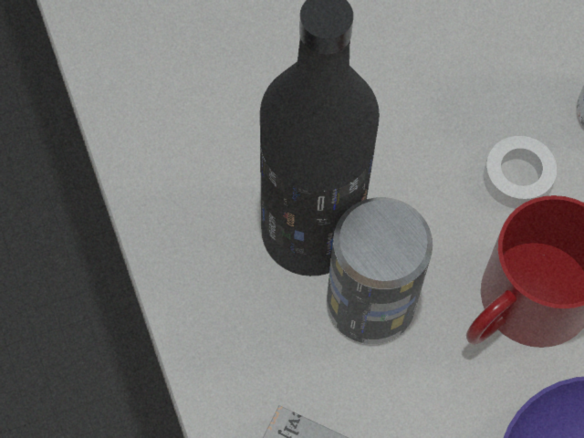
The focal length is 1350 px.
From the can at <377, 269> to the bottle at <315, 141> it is 106mm.
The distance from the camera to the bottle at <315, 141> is 826mm.
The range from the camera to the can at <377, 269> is 882mm.
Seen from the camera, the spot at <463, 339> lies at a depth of 992mm.
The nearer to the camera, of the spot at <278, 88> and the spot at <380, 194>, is the spot at <278, 88>.
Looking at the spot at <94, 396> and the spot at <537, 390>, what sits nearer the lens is the spot at <537, 390>.
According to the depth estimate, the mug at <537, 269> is 1011mm from the camera.
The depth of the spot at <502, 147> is 1035mm.
